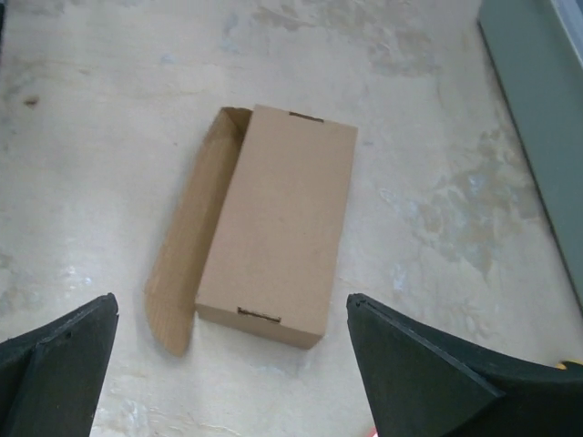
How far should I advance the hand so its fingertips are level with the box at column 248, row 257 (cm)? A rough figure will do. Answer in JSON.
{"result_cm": 10}

